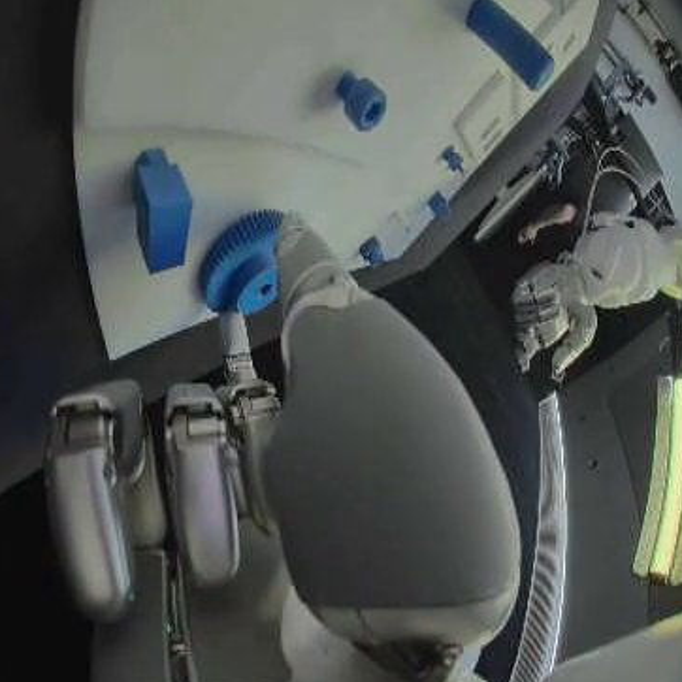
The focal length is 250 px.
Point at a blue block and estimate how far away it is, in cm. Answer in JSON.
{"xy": [162, 200], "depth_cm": 5.3}
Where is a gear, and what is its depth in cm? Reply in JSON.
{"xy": [238, 274], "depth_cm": 11.9}
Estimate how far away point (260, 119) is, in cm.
6.7
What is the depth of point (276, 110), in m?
0.066
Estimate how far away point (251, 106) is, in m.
0.061
